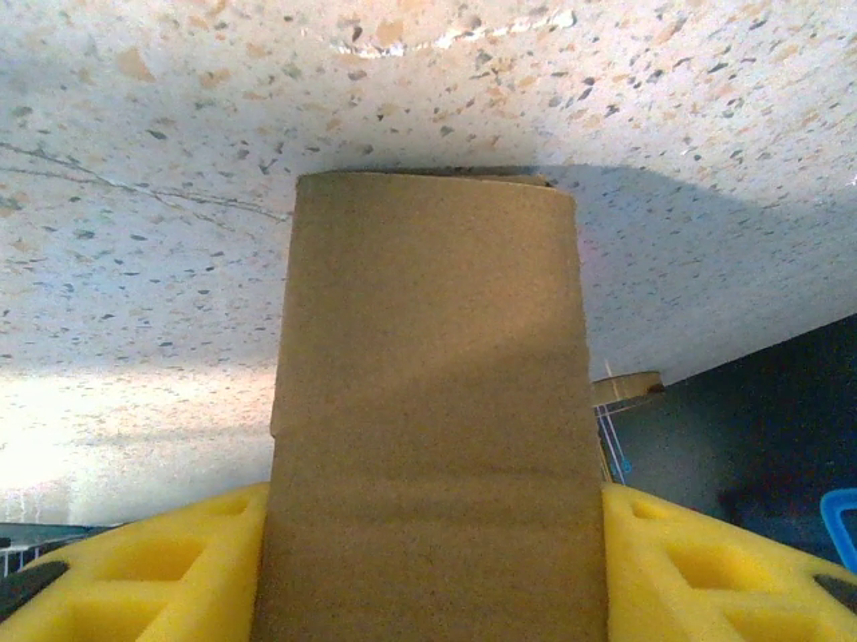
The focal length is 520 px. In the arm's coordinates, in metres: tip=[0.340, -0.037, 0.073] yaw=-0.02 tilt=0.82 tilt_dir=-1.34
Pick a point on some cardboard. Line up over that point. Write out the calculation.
Cardboard: at (429, 427)
Where the gripper would land: (357, 202)
Offset right in the picture ≈ 0.003 m
Offset up in the picture ≈ 0.017 m, ignoring height (the point only appears below the landing spot because of the viewpoint)
Picture right, in the arm's axes = (cos(yaw), sin(yaw)) = (cos(-0.02), sin(-0.02)) = (1.000, -0.020)
Picture up, in the arm's axes = (-sin(yaw), cos(yaw)) = (0.020, 1.000)
Move = offset right × picture right + offset up × picture up = 0.003 × (1.000, -0.020) + 0.017 × (0.020, 1.000) = (0.003, 0.017) m
Target = tip + move = (0.340, -0.037) + (0.003, 0.017) = (0.343, -0.020) m
Length of the move = √(0.003² + 0.017²) = 0.017 m
Lined up before moving (within 0.02 m)? 0.017 < 0.02, so yes
